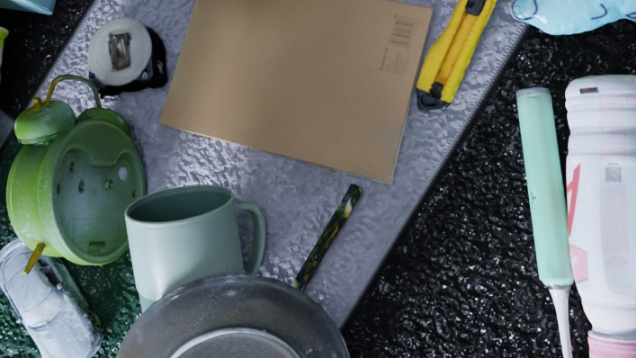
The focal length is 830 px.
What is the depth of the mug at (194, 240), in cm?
64.3
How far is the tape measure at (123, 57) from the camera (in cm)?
73.3
